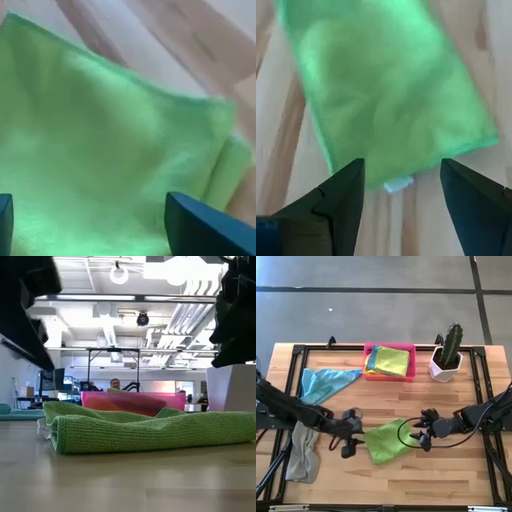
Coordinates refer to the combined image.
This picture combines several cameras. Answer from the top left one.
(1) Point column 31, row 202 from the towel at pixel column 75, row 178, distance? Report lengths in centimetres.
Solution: Straight line: 3.2 cm.
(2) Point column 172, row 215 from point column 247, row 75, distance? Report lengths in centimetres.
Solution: Straight line: 15.8 cm.
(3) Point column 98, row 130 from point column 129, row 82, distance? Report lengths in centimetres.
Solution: Straight line: 3.8 cm.
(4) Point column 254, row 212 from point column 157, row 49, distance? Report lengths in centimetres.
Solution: Straight line: 13.0 cm.
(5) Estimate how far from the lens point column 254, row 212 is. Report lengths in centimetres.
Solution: 19.4 cm from the camera.
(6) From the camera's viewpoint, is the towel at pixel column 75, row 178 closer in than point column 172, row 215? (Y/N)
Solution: N
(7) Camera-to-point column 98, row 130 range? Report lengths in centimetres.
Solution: About 22.5 cm.
